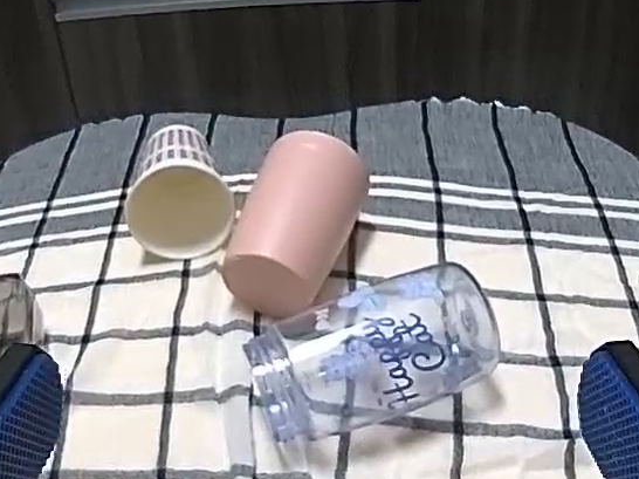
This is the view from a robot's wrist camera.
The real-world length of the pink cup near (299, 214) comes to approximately 5 inches.
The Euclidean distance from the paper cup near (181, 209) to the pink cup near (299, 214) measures 4 inches.
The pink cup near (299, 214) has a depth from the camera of 17 inches.
